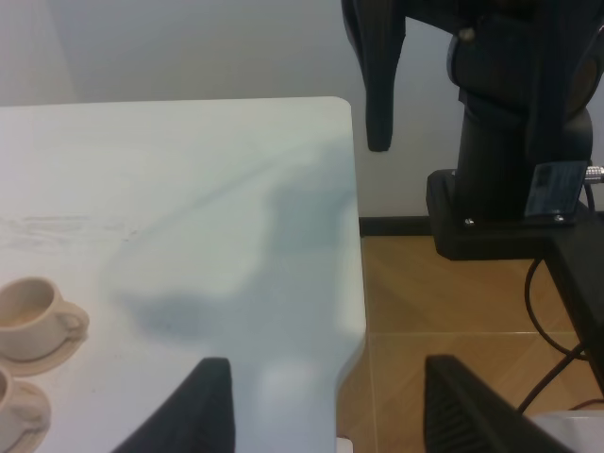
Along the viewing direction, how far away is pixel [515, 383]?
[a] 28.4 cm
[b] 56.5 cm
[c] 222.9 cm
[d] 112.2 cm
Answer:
[d]
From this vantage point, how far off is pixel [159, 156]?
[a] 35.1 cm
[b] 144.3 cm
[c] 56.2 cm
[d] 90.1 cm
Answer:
[c]
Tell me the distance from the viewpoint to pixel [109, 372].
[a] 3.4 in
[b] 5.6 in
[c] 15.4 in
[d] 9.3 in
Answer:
[c]
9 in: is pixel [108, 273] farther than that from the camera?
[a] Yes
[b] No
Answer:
[a]
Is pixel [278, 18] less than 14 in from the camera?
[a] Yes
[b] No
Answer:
[b]
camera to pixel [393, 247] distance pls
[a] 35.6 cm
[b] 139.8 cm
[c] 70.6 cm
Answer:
[b]
